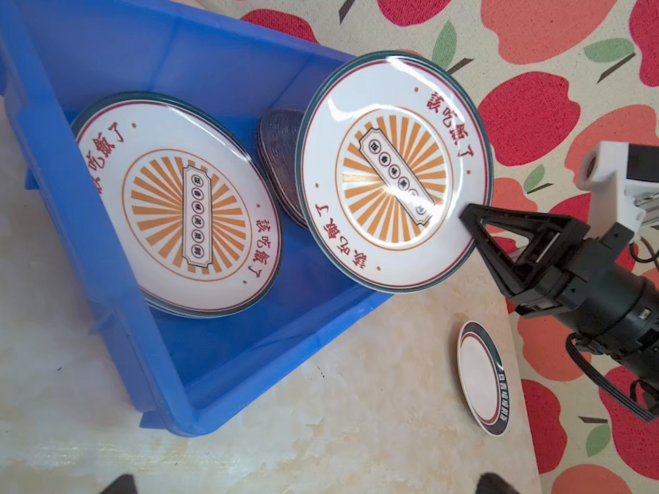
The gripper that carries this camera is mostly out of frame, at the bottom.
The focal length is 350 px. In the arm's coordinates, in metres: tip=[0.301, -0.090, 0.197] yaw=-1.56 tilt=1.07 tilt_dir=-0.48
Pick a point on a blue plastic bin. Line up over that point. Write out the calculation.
Blue plastic bin: pixel (76, 45)
Going straight down, the gripper lands at: (116, 474)
Error right in the picture ~ -0.088 m
Error up in the picture ~ 0.229 m
Picture right, in the arm's axes = (cos(yaw), sin(yaw)) = (cos(-1.56), sin(-1.56)) = (0.011, -1.000)
Picture up, in the arm's axes = (-sin(yaw), cos(yaw)) = (1.000, 0.011)
Move = error right * picture right + error up * picture up = -0.088 * (0.011, -1.000) + 0.229 * (1.000, 0.011) = (0.228, 0.091) m
Target = tip + move = (0.301, -0.090) + (0.228, 0.091) = (0.529, 0.001) m
Distance to move = sqrt(0.228**2 + 0.091**2) = 0.245 m
Already lined up (within 0.02 m)? 0.245 >= 0.02, so no
